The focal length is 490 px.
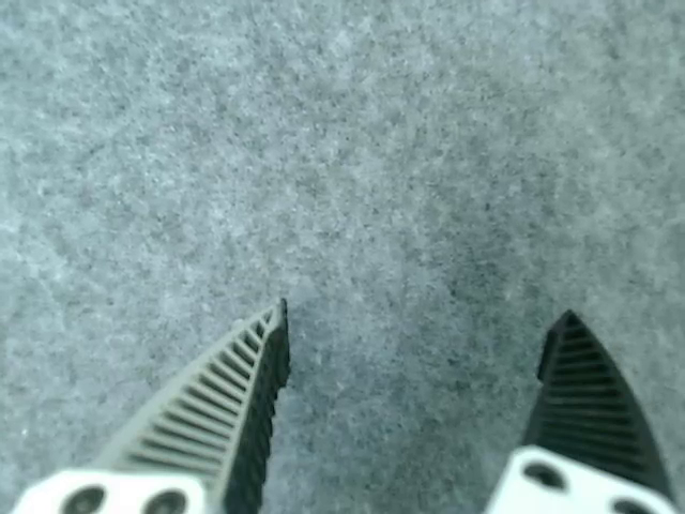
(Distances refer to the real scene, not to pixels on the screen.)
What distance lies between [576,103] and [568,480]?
11.5cm

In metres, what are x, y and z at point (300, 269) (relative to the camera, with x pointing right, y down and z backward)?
(-0.010, 0.005, -0.138)

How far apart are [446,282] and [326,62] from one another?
0.072 m

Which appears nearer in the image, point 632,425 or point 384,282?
point 632,425

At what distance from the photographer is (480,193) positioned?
14.5 centimetres

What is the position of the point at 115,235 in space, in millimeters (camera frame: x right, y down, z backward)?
(-59, -5, -130)

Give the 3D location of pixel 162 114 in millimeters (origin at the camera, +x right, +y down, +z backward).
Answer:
(-46, -37, -131)

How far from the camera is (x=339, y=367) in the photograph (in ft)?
0.463

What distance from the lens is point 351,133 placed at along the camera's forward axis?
0.139 meters

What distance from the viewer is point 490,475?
0.150 meters

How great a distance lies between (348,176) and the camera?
0.139 meters

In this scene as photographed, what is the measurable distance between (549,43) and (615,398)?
0.104 m

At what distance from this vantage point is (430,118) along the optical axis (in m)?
0.142

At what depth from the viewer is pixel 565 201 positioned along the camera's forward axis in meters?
0.149

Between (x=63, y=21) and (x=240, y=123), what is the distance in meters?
0.051

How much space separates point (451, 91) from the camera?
14.2cm

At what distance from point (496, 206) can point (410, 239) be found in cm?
2.8

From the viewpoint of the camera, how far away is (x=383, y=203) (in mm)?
141

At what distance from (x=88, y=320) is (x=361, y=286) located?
0.075 m

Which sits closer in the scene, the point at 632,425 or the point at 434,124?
the point at 632,425

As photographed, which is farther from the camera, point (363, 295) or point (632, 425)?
point (363, 295)
